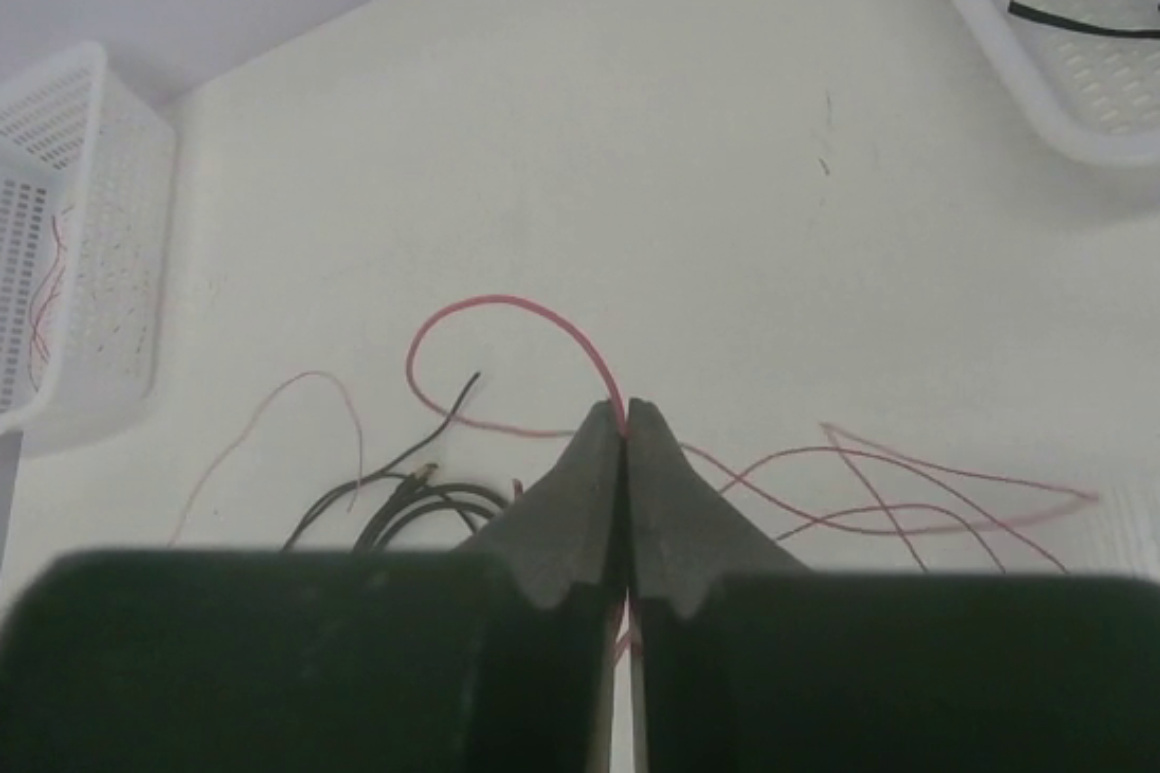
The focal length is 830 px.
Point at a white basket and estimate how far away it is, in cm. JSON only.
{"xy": [58, 162], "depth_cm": 87.4}
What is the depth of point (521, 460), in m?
0.536
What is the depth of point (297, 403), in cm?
64.5
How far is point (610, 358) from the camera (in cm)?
52.7
